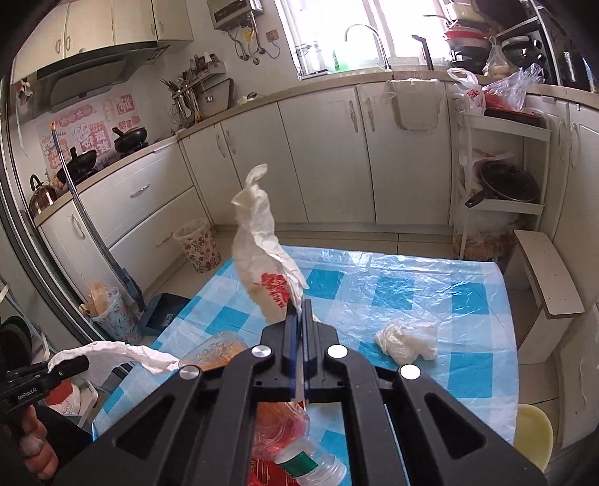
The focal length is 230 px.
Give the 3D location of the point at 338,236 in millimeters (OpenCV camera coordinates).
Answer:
(209, -78, 1218)

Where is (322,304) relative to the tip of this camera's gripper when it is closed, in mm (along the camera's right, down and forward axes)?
(30, 38, 183)

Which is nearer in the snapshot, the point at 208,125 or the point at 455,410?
the point at 455,410

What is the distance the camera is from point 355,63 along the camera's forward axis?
1.054 meters

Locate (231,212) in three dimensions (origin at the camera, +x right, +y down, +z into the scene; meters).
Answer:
(-0.440, -0.246, 1.424)

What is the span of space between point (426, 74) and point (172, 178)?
1.435m

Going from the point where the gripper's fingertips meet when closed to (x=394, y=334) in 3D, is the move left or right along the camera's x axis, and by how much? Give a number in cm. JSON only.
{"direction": "right", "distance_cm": 10.5}

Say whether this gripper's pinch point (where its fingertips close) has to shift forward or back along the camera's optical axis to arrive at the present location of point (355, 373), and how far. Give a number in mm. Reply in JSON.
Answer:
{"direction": "back", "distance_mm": 65}

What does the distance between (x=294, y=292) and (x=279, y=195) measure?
45.09 inches

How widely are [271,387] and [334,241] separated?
114.0 centimetres

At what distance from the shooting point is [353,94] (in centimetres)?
75.1

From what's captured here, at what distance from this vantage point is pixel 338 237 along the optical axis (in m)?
1.206

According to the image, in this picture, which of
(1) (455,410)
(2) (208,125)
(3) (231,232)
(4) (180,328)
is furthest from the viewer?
(3) (231,232)

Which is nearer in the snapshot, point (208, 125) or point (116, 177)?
point (116, 177)

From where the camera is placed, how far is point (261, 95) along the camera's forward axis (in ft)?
4.355

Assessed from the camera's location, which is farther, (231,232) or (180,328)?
(231,232)

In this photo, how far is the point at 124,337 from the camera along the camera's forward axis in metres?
0.780

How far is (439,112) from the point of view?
0.583m

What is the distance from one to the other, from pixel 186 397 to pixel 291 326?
0.182 feet

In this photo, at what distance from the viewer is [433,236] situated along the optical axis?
39.47 inches

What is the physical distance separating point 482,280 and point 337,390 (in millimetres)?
312

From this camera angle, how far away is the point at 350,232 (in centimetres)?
120.8

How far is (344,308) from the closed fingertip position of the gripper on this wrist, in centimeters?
18.2

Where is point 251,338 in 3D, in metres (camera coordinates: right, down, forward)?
(-0.065, 0.118, 0.290)

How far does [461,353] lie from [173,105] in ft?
7.226

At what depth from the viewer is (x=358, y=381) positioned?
2.38 inches

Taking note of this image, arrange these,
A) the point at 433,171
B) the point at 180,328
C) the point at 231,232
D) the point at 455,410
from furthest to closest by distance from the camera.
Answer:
the point at 231,232 > the point at 433,171 > the point at 180,328 > the point at 455,410
